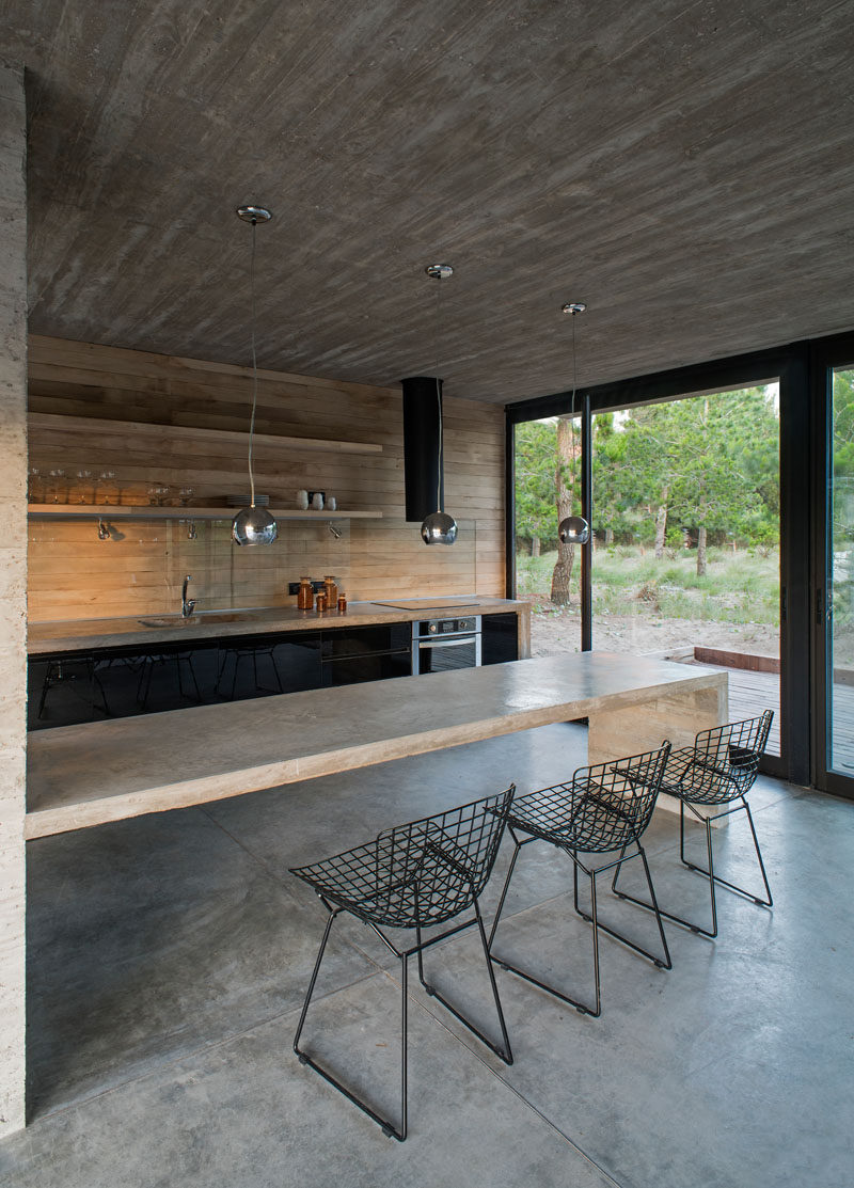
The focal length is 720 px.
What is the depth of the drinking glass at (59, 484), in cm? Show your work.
Endpoints: (58, 468), (57, 504)
Physical span ≈ 21.3 cm
Apparent span = √((58 - 57)² + (504 - 468)²) = 36 px
Depth = focal length · physical span / apparent span = 720 · 21.3 / 36 = 426.0 cm
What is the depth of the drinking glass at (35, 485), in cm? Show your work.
Endpoints: (35, 467), (34, 504)
Physical span ≈ 20.9 cm
Apparent span = √((35 - 34)² + (504 - 467)²) = 37 px
Depth = focal length · physical span / apparent span = 720 · 20.9 / 37 = 406.7 cm
